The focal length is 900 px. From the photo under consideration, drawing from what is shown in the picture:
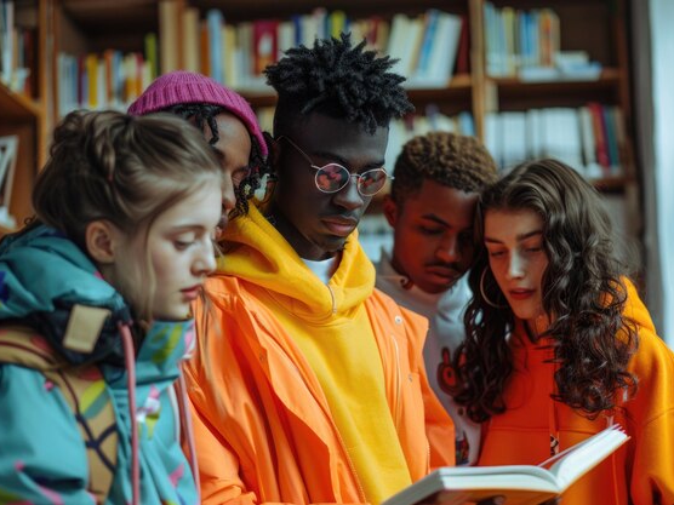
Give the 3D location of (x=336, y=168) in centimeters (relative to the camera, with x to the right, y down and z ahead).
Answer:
(0, -14, 146)

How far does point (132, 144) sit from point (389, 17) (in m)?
2.78

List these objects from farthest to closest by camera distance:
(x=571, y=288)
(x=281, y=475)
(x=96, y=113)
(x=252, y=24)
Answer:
(x=252, y=24), (x=571, y=288), (x=281, y=475), (x=96, y=113)

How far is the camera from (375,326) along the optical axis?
5.14ft

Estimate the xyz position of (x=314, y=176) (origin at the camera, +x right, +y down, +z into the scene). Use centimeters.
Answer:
(-4, -13, 148)

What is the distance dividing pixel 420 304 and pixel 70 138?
1.14m

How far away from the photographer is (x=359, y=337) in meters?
1.51

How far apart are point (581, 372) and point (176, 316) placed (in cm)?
80

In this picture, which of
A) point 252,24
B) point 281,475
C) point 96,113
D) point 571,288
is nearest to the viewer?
point 96,113

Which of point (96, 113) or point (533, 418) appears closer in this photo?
point (96, 113)

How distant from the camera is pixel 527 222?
5.46 feet

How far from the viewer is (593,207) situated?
1721 mm

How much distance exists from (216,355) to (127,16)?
2588 millimetres

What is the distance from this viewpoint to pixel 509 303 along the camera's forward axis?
174cm

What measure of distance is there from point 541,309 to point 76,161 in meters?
0.96

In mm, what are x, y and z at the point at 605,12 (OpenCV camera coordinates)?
(1074, -960, 3620)

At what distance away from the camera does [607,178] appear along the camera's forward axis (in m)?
3.38

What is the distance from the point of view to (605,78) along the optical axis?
135 inches

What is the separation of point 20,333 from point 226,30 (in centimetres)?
267

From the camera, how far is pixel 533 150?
3.42 m

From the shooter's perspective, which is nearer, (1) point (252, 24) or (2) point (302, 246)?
(2) point (302, 246)

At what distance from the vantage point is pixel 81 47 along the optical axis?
12.2 ft

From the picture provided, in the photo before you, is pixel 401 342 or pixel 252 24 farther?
pixel 252 24
